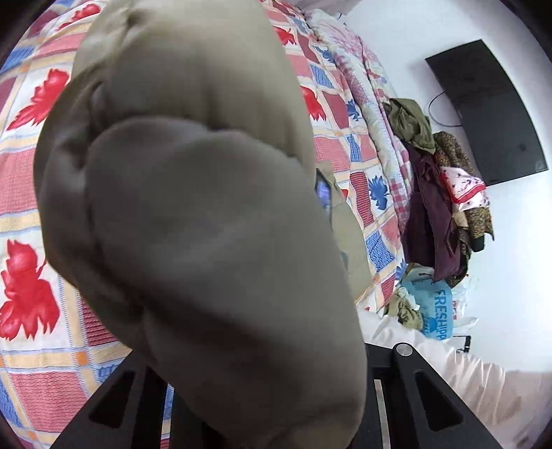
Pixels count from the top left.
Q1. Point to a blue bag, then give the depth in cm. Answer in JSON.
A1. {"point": [434, 306], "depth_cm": 70.8}

